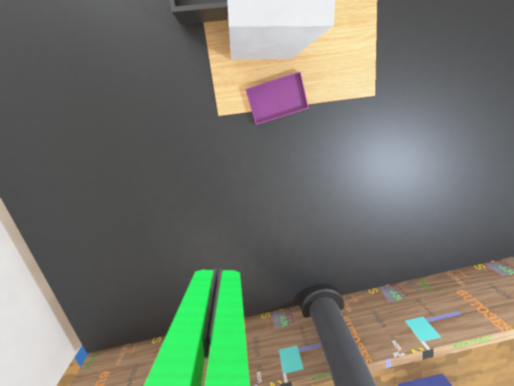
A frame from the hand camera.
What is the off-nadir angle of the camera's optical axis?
Approx. 19°
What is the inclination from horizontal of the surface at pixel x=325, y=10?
Approx. 0°
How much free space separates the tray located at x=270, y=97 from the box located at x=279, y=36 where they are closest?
Approx. 2 cm
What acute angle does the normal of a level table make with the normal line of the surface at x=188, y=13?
Approx. 88°
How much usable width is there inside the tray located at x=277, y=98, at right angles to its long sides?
Approx. 5 cm
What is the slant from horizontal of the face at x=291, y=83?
Approx. 0°
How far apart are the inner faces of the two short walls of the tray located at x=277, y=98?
Approx. 9 cm
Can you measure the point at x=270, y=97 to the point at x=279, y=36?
Approx. 15 cm
